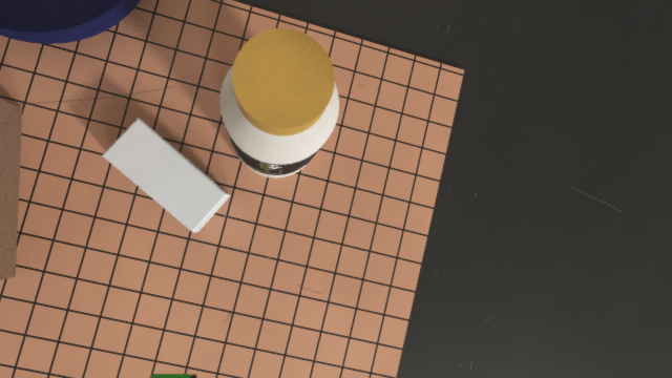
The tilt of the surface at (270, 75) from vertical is 90 deg.
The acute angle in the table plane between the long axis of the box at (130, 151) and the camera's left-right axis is 41 deg.
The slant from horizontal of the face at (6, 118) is 90 deg.
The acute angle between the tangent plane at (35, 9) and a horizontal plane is 0 deg.
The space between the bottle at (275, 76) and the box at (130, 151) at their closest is 1.6 centimeters.
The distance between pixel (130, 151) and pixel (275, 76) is 10.1 centimeters.
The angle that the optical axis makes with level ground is 81 deg.
